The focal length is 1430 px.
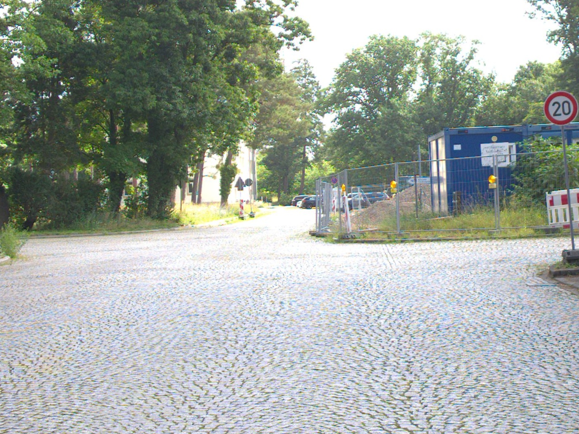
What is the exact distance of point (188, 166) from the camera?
3043 inches

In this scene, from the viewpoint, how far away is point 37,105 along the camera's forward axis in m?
72.8

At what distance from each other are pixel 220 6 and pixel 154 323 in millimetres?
55919

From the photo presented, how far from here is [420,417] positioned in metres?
9.52

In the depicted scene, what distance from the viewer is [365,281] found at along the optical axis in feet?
77.2

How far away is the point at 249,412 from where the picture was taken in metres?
9.83

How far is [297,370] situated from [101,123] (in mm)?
63010

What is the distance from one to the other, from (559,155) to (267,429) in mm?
33478

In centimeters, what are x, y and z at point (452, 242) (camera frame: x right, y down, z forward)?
(405, 62, 3546)

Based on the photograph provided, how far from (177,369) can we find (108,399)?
5.21 ft

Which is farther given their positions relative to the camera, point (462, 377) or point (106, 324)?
point (106, 324)

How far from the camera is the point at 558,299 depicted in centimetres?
1957

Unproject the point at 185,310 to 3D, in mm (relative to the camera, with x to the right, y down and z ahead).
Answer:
(-1326, 1185, 18401)

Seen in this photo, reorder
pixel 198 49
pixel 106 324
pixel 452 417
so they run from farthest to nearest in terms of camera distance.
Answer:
pixel 198 49
pixel 106 324
pixel 452 417

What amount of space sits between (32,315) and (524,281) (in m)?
8.90

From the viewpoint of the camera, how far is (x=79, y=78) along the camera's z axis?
72.7 m

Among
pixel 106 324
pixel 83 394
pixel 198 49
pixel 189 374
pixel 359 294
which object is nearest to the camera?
pixel 83 394

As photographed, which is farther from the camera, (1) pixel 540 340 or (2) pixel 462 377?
(1) pixel 540 340

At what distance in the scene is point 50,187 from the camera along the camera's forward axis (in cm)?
7157

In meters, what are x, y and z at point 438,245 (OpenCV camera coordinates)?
(3.62, 0.69, 34.68)

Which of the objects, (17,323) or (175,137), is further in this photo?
(175,137)

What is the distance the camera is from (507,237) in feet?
115

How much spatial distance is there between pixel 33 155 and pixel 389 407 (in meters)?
64.1
